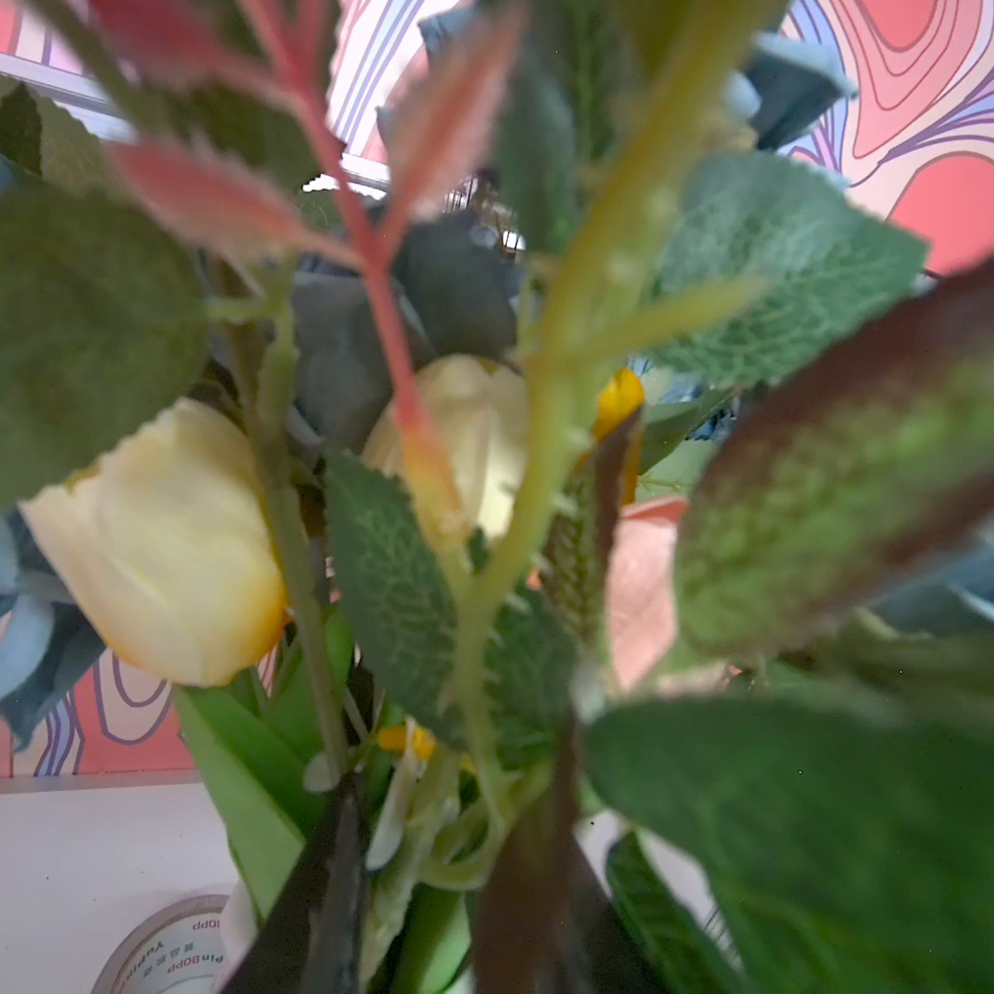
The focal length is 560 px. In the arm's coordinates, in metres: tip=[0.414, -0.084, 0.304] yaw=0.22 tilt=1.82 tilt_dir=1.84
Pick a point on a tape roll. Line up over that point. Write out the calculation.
Tape roll: pixel (171, 946)
Spot straight below the gripper: below the image
Gap right in the image ≈ -0.103 m
Gap up in the image ≈ 0.168 m
Image right, in the arm's axes = (cos(yaw), sin(yaw)) = (cos(0.22), sin(0.22)) = (0.976, 0.218)
Image up, in the arm's axes = (-sin(yaw), cos(yaw)) = (-0.218, 0.976)
Move = gap right × image right + gap up × image up = -0.103 × (0.976, 0.218) + 0.168 × (-0.218, 0.976) = (-0.137, 0.142) m
New position = tip + move = (0.414, -0.084) + (-0.137, 0.142) = (0.277, 0.058) m
Length of the move = √((-0.137)² + 0.142²) = 0.197 m
Already lined up (within 0.02 m)? 0.197 ≥ 0.02, so no
